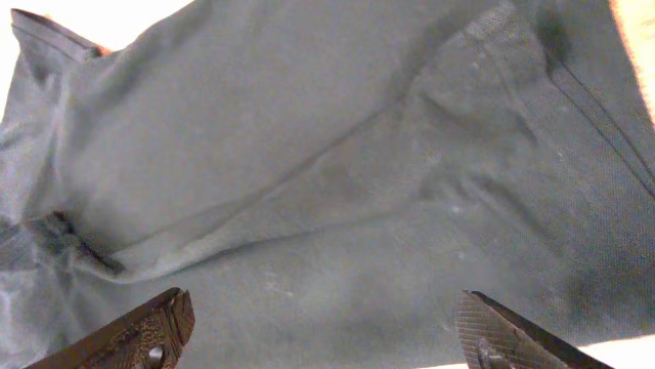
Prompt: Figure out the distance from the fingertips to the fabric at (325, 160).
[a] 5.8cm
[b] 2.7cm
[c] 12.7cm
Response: c

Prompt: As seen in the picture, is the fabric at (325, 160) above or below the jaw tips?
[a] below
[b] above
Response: b

